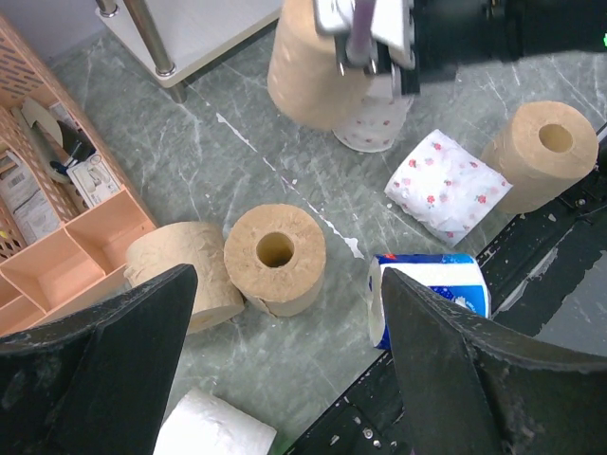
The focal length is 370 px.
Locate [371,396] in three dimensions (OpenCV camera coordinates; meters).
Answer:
(0.083, 0.201, 0.446)

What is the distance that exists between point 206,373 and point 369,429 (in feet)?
0.678

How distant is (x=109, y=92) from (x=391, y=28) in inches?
22.38

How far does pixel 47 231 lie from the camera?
1.646 feet

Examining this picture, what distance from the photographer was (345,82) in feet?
1.218

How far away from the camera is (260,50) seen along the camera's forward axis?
0.638m

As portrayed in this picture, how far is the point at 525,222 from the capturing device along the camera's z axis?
525 millimetres

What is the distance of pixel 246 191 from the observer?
54.4 cm

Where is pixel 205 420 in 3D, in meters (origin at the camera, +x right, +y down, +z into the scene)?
(-0.095, 0.186, 0.359)

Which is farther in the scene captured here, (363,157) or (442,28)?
(363,157)

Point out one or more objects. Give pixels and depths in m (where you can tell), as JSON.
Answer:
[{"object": "upright tan roll", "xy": [275, 256], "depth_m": 0.442}, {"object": "blue-white wrapped roll", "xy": [436, 284]}, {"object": "plain white roll", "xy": [213, 431], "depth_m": 0.353}, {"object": "printed roll", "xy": [446, 185], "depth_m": 0.435}]

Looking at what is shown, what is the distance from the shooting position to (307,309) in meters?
0.485

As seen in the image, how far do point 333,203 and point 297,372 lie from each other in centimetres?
23.4

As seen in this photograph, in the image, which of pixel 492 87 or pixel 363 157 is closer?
pixel 363 157

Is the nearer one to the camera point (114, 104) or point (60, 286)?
point (60, 286)

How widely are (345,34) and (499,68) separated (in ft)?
1.832

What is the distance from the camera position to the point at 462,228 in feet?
1.415

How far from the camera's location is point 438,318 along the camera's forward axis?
3.59 inches
